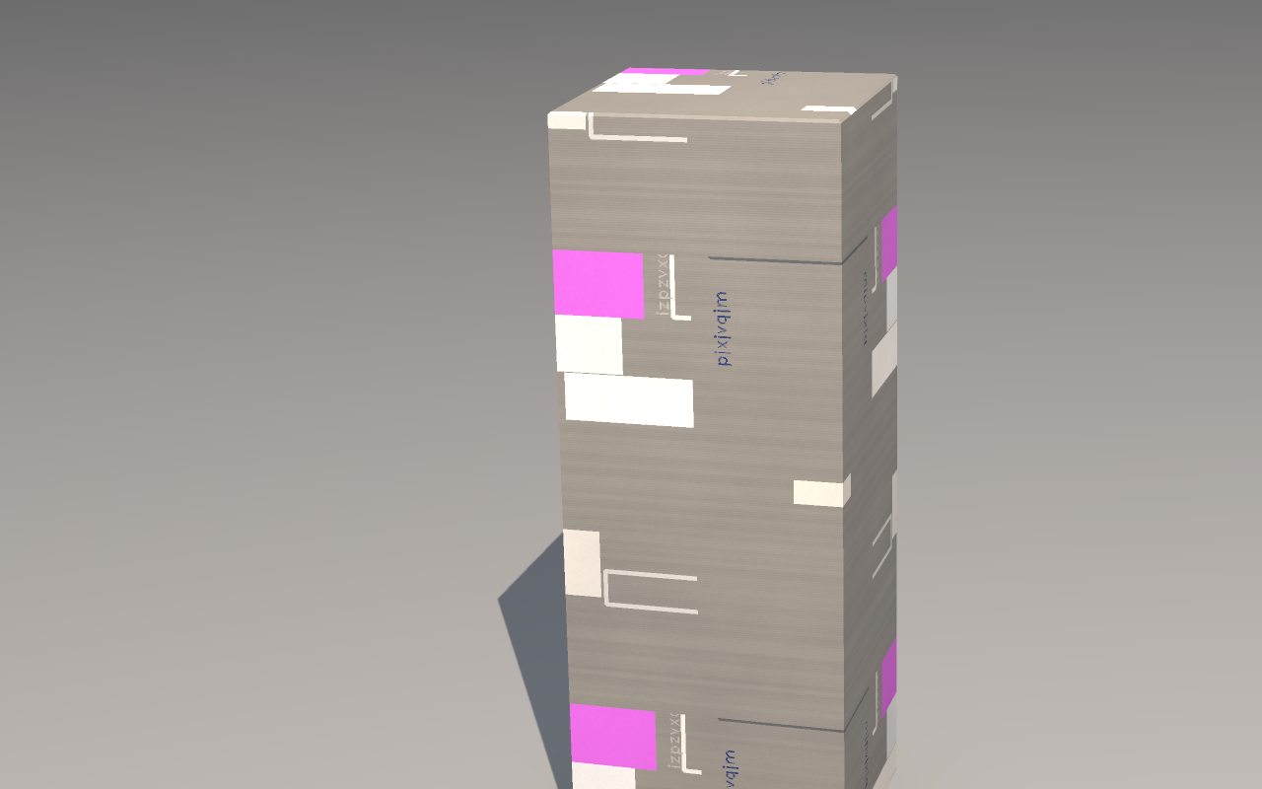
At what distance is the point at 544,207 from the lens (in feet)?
4.99

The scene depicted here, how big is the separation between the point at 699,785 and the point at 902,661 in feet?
0.51

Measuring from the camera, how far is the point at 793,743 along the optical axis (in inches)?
27.54

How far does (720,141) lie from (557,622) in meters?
0.28

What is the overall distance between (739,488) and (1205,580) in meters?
0.29

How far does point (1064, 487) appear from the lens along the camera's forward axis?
1.01m

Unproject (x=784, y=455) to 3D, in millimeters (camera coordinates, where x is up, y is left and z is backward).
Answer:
(-16, -40, -677)

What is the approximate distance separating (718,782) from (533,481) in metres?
0.34

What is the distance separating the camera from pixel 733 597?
0.69 metres

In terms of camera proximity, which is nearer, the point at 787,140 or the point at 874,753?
the point at 787,140

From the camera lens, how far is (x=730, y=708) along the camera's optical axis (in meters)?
0.70

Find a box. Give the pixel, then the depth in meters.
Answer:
(729,427), 0.679 meters

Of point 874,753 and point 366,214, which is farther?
point 366,214

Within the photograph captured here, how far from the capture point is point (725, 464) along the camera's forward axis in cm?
68.3

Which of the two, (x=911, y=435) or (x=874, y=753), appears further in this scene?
(x=911, y=435)

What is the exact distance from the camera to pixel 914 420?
3.610 feet

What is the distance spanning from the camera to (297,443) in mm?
1094

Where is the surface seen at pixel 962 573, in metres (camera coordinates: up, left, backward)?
(-0.064, -0.118, -0.924)
